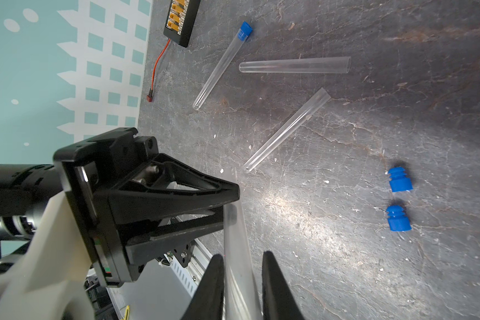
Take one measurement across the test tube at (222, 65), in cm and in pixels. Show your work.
Real size: about 16.3 cm
Edges: (195, 109), (248, 24)
Size in pixels = sqrt((248 - 195)^2 + (109 - 24)^2) = 100 px
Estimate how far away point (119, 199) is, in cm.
11.4
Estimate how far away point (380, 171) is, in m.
0.19
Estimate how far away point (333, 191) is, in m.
0.22
